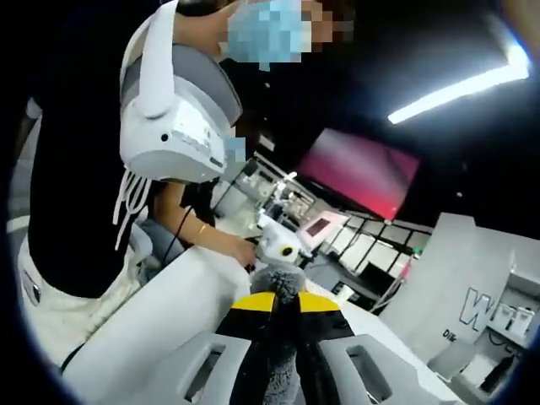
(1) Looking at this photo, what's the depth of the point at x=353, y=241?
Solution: about 487.1 cm
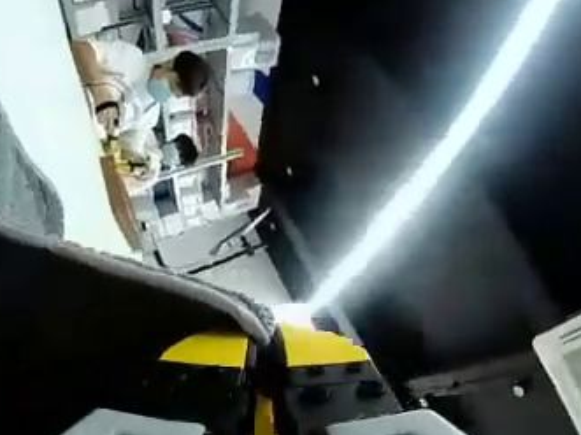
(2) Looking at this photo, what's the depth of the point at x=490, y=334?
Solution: about 277.8 cm
